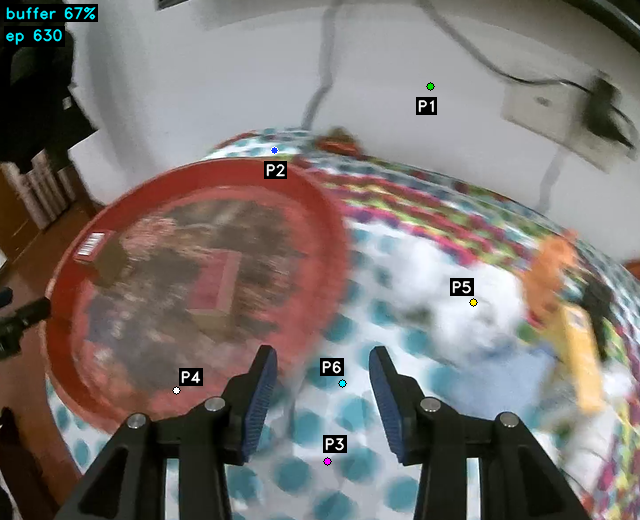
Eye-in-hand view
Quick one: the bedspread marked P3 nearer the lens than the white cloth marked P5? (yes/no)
yes
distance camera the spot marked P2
Close to 14.3 inches.
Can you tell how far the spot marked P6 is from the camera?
It's about 6.7 inches away.
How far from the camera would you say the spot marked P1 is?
Estimated at 11.0 inches.
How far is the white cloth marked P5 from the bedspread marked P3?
~5.4 inches
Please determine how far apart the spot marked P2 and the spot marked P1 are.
I'd say 9.2 inches.
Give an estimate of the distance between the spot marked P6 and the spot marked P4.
They're about 4.8 inches apart.
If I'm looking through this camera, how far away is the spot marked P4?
6.4 inches, roughly.
